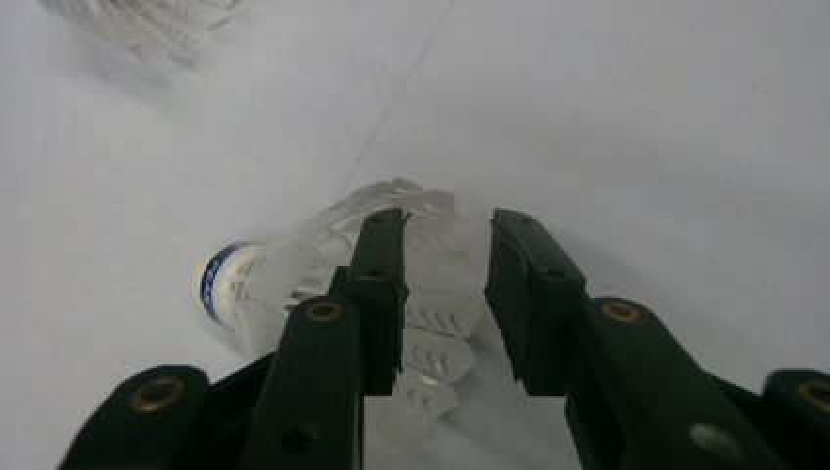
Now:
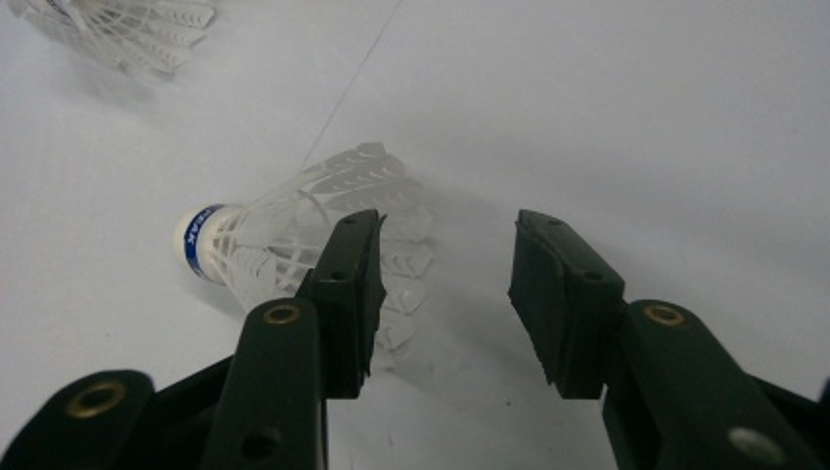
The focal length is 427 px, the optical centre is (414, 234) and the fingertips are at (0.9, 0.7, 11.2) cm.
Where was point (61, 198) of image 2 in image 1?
[67, 198]
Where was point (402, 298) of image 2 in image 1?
[445, 362]
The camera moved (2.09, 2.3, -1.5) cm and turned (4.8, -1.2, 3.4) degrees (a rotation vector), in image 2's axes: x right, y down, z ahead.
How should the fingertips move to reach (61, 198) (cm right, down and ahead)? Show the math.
Match in image 1: (67, 198)
Lens distortion: small
Corrected for the turn = (67, 198) rotated by (-4.8, 1.2, -3.4) degrees = (82, 254)
Parallax in y = 254 - 198 = 56 px
Pixels from centre = 254 - 234 = 20 px
Depth = (focal length * move down - pixels from centre * move ahead) / parallax = (427 * 2.3 - 20 * (-1.5)) / 56 = (982.1 - (-30)) / 56 = 1012.1 / 56 = 18.1 cm
Right of the camera = (x - centre x) * depth / focal length = (61 - 414) * 18.1 / 427 = -15.0 cm
Down from the camera = (y - centre y) * depth / focal length = (198 - 234) * 18.1 / 427 = -1.5 cm
Offset = (right, down, depth) - fingertips = (-15.0, -1.5, 18.1) - (0.9, 0.7, 11.2) = (-15.9, -2.2, 6.9) cm
Would the fingertips close on that exact spot? no
